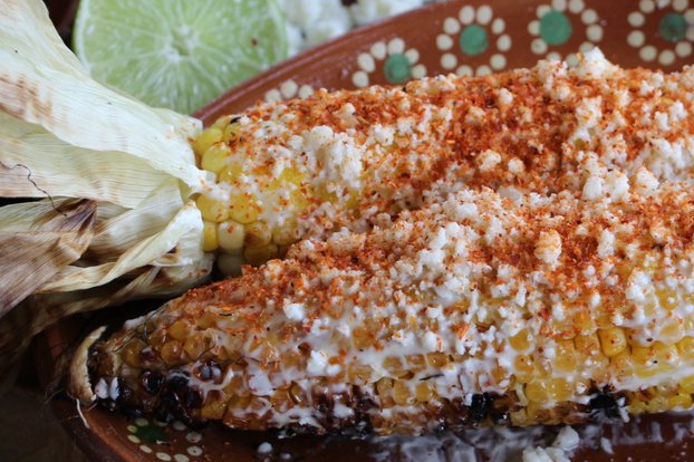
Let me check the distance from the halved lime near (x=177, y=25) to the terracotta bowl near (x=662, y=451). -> Roughly 183 mm.
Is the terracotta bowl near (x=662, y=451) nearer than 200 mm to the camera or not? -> No.
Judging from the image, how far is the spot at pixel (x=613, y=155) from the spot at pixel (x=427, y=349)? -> They're about 63 mm apart.
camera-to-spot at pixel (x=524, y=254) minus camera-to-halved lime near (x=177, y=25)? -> Something like -110 mm.
